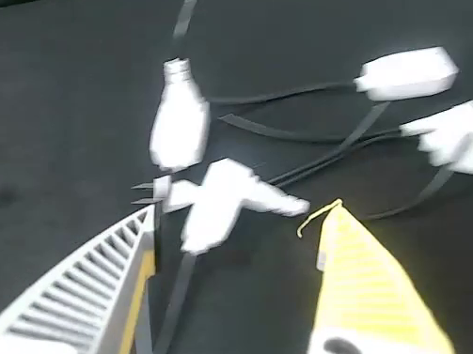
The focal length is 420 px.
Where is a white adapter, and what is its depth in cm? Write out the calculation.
Location: (423, 71)
Edge pixels: (356, 82), (457, 67)
Span in pixels = √((457 − 356)² + (82 − 67)²) = 102 px
Real span ≈ 8.2 cm
Depth = focal length × real span / span in pixels = 420 × 8.2 / 102 = 33.8 cm
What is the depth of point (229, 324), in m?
0.24
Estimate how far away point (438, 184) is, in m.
0.28
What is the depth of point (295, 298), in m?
0.24
